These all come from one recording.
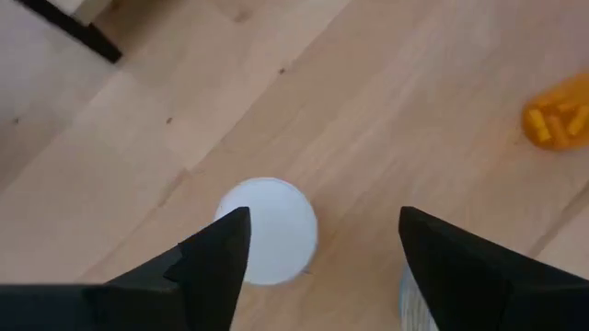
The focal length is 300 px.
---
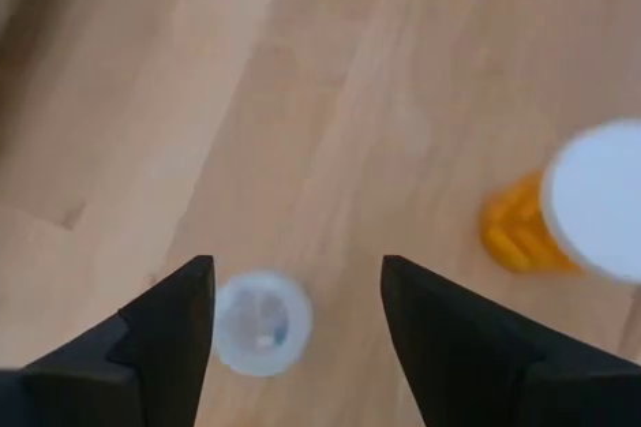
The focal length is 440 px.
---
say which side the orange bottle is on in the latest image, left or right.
right
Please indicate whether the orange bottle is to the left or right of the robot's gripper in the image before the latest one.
right
